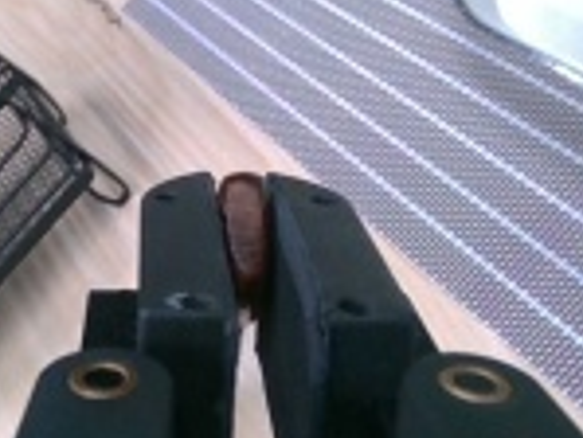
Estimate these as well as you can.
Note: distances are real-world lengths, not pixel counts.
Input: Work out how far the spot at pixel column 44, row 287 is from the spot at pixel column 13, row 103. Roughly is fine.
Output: Close to 0.08m.
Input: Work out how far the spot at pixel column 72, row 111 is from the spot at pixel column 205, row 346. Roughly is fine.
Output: Close to 0.31m.
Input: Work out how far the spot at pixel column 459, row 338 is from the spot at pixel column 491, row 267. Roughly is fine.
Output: Close to 0.02m.
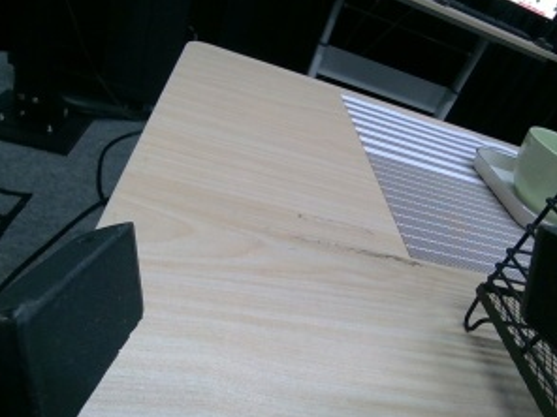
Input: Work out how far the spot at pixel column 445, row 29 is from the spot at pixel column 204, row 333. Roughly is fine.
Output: Close to 1.99m.
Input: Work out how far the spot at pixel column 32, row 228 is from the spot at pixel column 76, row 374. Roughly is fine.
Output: Close to 1.17m.
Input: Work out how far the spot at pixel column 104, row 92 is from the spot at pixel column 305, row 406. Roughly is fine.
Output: Close to 1.63m.
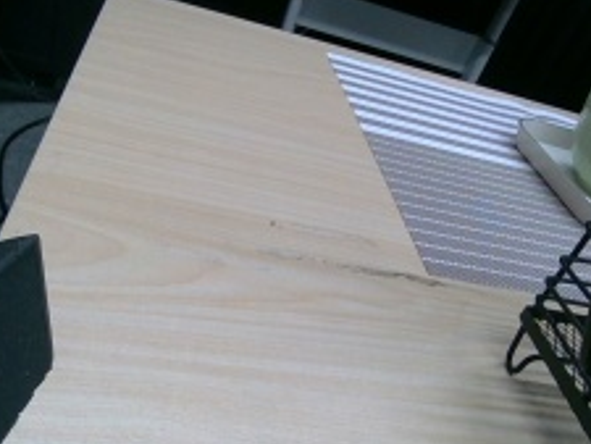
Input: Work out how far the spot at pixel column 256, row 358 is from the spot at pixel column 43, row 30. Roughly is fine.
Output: Close to 1.51m.
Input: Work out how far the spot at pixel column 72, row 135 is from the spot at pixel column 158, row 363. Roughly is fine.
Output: Close to 0.15m.
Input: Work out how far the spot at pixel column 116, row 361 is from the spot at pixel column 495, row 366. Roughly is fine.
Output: Close to 0.16m.
